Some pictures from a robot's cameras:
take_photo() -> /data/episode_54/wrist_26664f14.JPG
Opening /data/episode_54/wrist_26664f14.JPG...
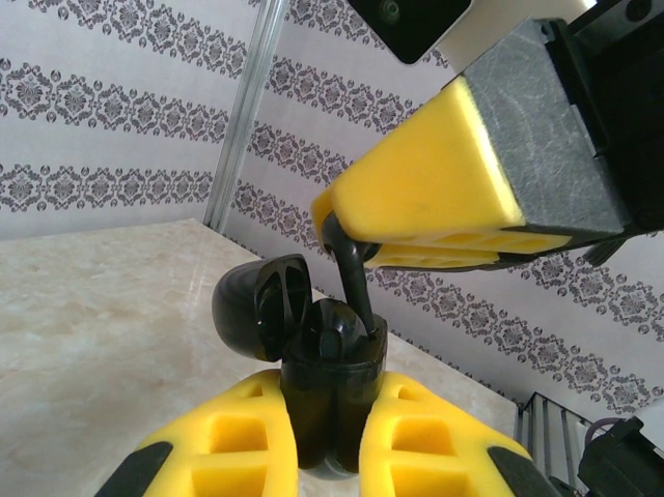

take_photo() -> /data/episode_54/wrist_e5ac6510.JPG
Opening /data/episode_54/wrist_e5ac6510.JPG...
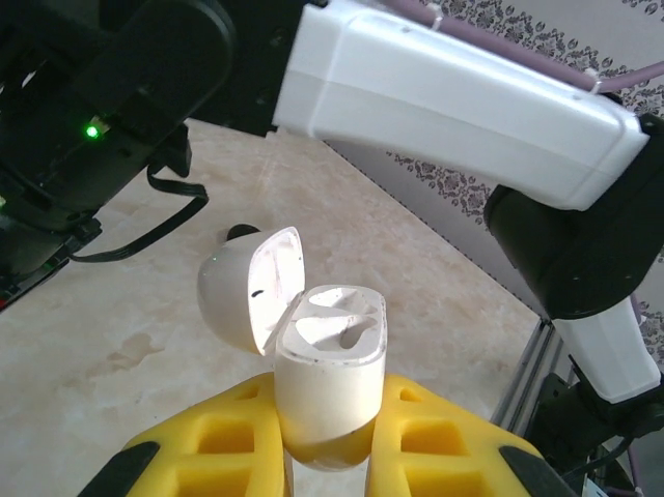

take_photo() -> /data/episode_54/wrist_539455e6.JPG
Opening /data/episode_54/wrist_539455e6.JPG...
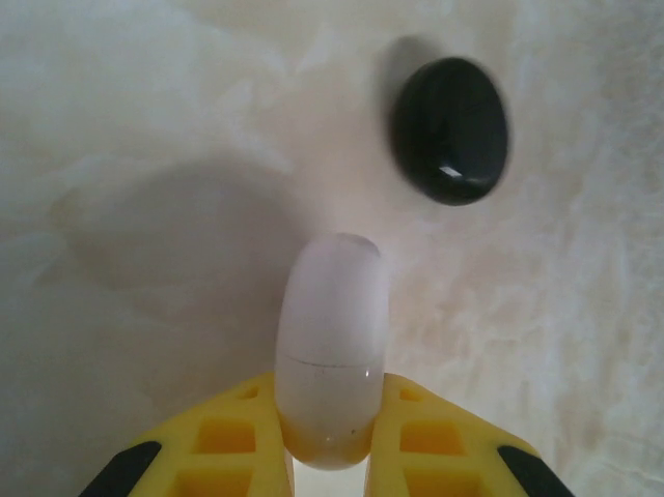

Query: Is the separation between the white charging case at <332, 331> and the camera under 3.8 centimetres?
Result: No
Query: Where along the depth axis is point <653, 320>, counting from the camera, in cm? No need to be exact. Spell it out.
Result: Thirty centimetres
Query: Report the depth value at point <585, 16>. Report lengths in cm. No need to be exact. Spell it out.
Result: Twenty-three centimetres
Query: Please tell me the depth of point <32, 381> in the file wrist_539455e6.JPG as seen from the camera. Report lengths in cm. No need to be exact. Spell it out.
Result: Eight centimetres
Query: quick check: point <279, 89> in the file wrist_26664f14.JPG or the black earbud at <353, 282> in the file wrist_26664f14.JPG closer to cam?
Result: The black earbud at <353, 282> in the file wrist_26664f14.JPG
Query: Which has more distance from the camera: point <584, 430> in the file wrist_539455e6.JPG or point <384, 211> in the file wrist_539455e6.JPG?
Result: Point <584, 430> in the file wrist_539455e6.JPG
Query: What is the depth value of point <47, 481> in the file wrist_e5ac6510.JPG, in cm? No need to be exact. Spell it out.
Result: Twenty-six centimetres
